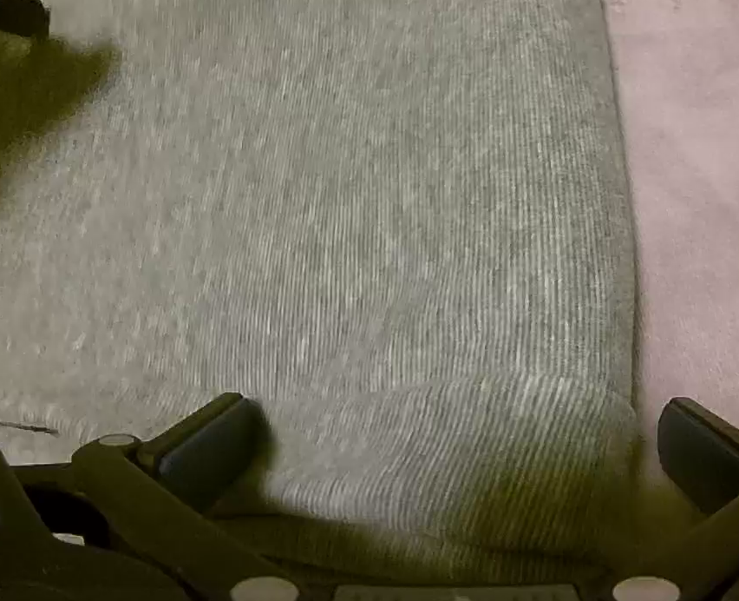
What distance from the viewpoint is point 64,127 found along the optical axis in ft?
0.742

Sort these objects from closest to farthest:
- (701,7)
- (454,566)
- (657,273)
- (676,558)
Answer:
(676,558) → (454,566) → (657,273) → (701,7)

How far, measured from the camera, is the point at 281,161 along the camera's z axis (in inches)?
7.67

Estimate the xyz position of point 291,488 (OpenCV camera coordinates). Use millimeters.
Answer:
(-18, 42, 140)

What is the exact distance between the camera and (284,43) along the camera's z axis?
0.671 ft

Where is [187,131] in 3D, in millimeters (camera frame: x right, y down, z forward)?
(-63, -56, 210)

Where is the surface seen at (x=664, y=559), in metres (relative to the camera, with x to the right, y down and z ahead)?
(0.031, 0.029, 0.061)

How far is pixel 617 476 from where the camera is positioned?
0.431 feet

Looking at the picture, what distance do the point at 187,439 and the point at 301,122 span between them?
0.119 metres

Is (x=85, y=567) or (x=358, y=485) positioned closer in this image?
(x=85, y=567)

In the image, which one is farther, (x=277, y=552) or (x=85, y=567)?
(x=277, y=552)

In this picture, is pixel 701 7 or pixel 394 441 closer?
pixel 394 441

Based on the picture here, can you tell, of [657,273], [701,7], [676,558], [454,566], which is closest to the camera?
[676,558]

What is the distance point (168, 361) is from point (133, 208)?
0.061m

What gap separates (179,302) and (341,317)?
0.053 m

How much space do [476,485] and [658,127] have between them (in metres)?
0.128

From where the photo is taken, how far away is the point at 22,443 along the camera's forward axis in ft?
0.581

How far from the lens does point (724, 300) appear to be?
15.7cm

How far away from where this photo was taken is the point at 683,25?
0.676ft

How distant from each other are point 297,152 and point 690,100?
0.130m

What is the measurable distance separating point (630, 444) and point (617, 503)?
1.5 cm

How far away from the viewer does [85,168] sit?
8.64 inches

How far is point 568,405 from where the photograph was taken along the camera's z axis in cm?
13.7
